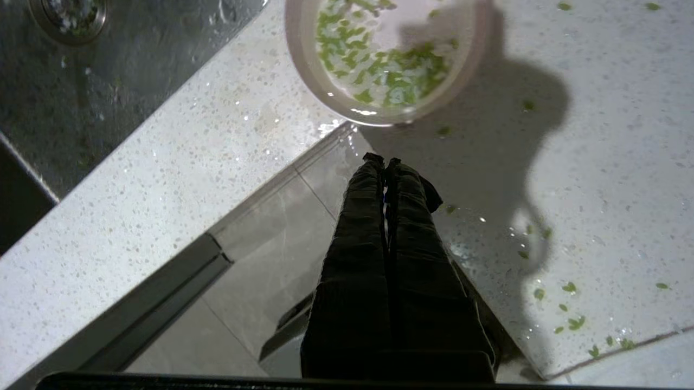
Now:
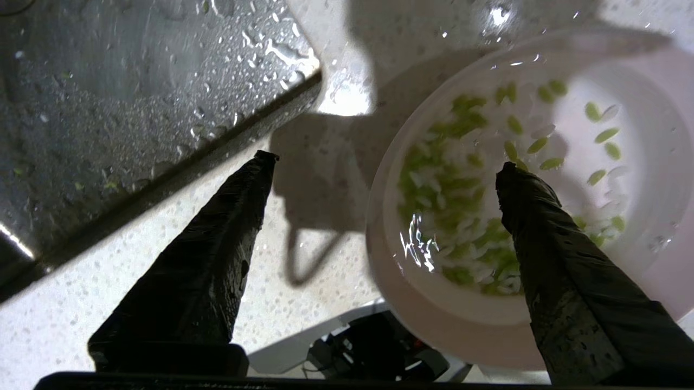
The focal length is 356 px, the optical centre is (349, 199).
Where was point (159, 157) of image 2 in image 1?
hidden
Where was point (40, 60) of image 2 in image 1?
[102, 73]
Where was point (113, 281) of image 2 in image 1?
[149, 151]
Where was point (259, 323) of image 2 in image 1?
[243, 170]
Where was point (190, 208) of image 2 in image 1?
[196, 92]
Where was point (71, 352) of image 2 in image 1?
[121, 214]
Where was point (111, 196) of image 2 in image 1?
hidden
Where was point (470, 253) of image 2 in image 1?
[364, 86]
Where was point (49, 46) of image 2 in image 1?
[108, 62]
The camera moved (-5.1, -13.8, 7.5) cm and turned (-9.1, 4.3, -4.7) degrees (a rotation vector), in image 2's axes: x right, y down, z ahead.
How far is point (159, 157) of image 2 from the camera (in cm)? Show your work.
Match in image 1: hidden, so can't triangulate
Depth: about 36.9 cm
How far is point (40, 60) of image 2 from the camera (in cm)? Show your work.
Match in image 1: (102, 73)
Lens distortion: small
Corrected for the turn = (102, 73) rotated by (9.1, -4.3, 4.7) degrees = (53, -30)
Shift in y = -30 - 60 = -90 px
Pixels from centre = -30 - 199 = -229 px
Depth = (focal length * move down - pixels from centre * move ahead) / shift = (356 * (-13.8) - (-229) * 7.5) / (-90) = (-4912.8 - (-1717.5)) / (-90) = -3195.3 / (-90) = 35.5 cm
